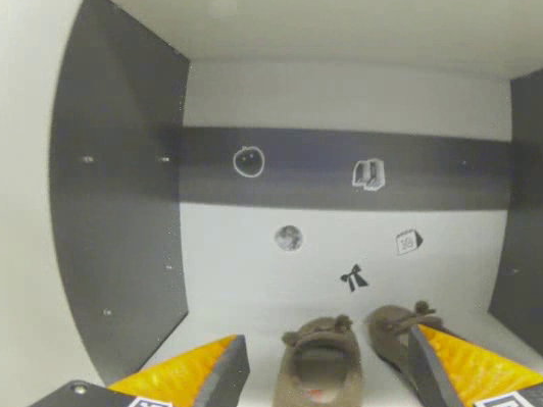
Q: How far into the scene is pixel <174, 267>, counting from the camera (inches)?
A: 18.3 inches
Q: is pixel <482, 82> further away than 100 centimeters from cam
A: no
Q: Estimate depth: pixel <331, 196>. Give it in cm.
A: 46.4 centimeters
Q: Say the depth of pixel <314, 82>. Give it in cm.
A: 43.0 centimeters
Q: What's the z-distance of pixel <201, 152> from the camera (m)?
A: 0.460 meters
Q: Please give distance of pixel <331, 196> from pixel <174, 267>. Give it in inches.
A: 10.3 inches
